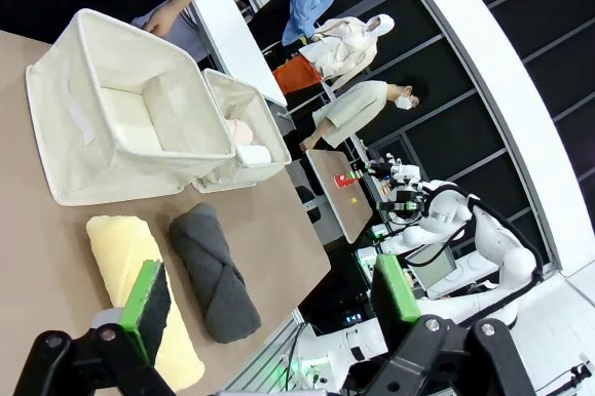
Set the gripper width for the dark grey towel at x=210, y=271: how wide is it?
71 millimeters.
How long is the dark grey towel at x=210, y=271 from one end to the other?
204 millimeters.
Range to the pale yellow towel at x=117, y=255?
393 millimeters.
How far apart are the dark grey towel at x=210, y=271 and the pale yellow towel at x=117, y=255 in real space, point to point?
164 millimeters.
